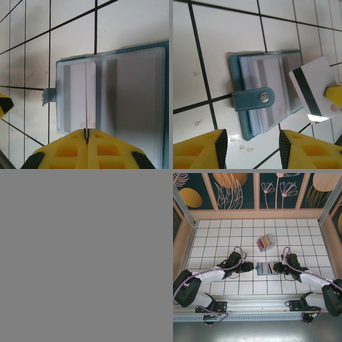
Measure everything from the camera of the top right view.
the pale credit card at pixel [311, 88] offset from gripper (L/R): right: 82 millimeters
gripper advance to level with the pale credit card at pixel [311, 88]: 103 millimeters
